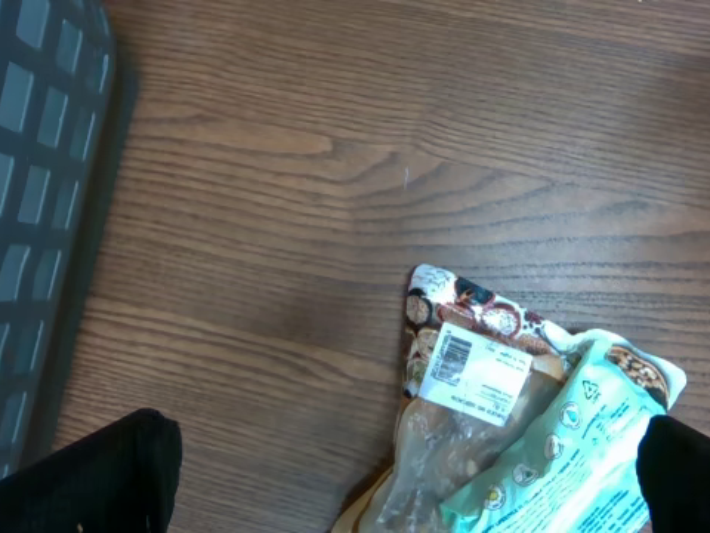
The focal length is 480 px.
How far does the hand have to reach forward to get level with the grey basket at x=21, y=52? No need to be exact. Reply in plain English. Around 136 millimetres to go.
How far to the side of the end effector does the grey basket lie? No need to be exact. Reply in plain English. Roughly 152 millimetres to the left for the grey basket.
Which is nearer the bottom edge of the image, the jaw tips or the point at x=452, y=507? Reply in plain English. The point at x=452, y=507 is closer to the bottom edge than the jaw tips.
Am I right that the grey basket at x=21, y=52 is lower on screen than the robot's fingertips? No.
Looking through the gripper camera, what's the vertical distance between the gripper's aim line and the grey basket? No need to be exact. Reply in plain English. A correction of 66 millimetres up.
